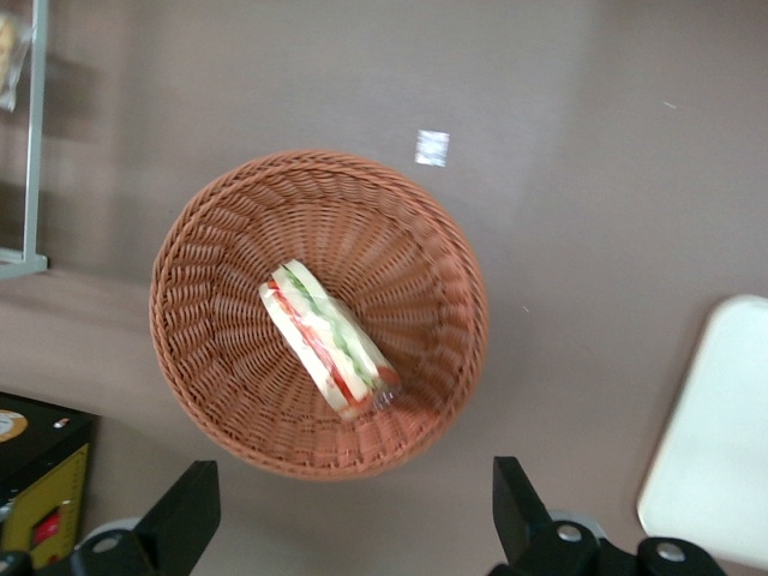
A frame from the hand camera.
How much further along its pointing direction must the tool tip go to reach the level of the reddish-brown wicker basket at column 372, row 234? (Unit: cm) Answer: 27.9 cm or so.
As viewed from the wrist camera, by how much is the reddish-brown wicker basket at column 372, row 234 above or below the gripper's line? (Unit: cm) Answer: Target offset 6.3 cm up.
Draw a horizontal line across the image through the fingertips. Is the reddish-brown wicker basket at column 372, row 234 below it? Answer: No.
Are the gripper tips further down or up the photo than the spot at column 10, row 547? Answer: The gripper tips are further up in the photo.
